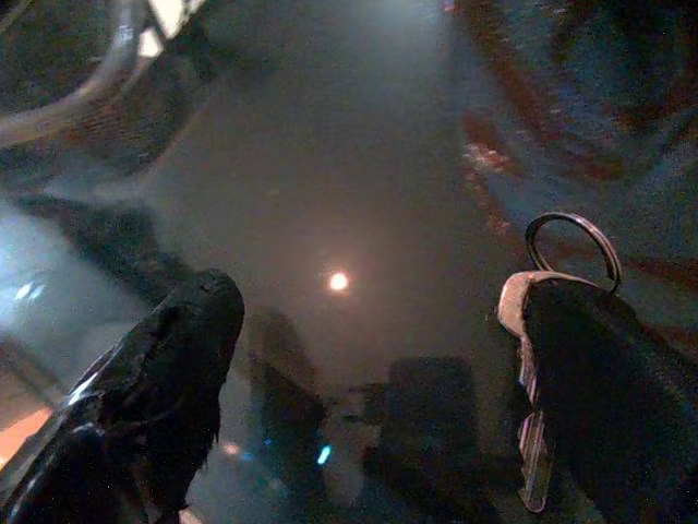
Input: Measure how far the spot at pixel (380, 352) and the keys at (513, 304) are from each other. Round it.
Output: 4 centimeters
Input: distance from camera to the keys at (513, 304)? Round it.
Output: 11 centimeters
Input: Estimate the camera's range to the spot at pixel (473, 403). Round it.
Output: 12 centimeters
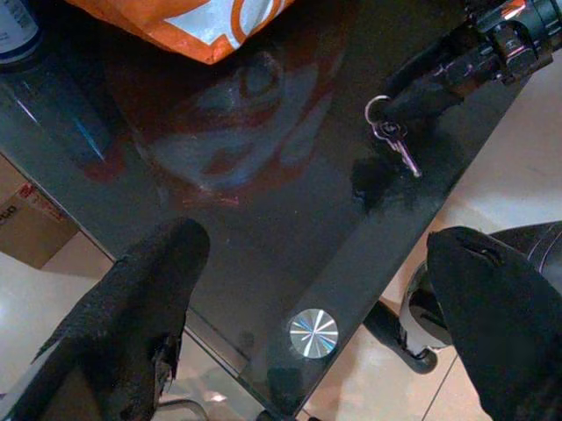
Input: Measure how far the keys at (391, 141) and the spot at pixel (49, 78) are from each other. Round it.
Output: 30 centimeters
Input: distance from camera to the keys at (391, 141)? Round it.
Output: 27 centimeters
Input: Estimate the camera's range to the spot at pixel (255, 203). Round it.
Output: 25 centimeters
